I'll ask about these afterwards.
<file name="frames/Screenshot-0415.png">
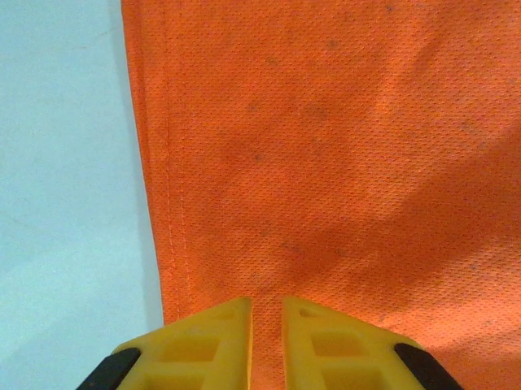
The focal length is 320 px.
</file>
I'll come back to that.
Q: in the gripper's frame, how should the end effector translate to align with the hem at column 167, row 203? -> Left: 0.037 m, then up: 0.017 m.
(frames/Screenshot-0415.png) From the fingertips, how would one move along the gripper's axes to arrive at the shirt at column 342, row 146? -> Right: 0.024 m, then up: 0.042 m, then forward: 0.029 m.
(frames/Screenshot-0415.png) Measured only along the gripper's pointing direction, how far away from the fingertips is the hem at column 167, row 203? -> 0.038 m.
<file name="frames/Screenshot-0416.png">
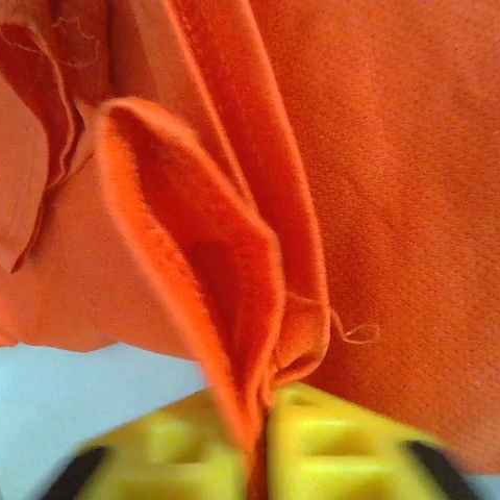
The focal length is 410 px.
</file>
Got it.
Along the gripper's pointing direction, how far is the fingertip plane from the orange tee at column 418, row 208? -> 0.034 m.
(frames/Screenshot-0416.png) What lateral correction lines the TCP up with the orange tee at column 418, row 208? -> Right: 0.043 m.
